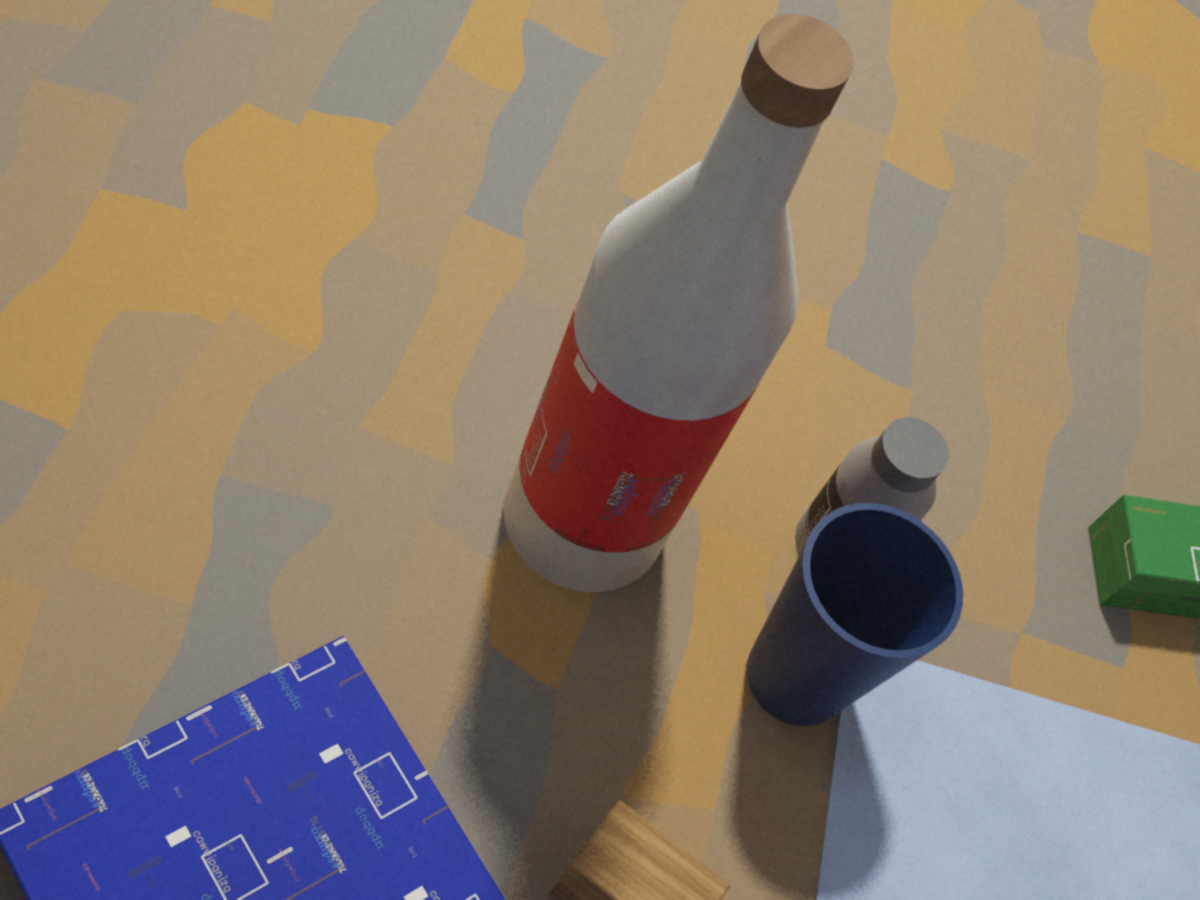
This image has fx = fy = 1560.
Operator: In three-dimensional space, how far apart are the bottle at column 674, row 328 and the cup at column 867, row 596?
Robot: 19 centimeters.
Operator: Looking at this photo, what's the depth of pixel column 276, row 418?
Robot: 70 centimeters.
Operator: Find the distance between the bottle at column 674, row 328 and the camera.
Robot: 53 centimeters.
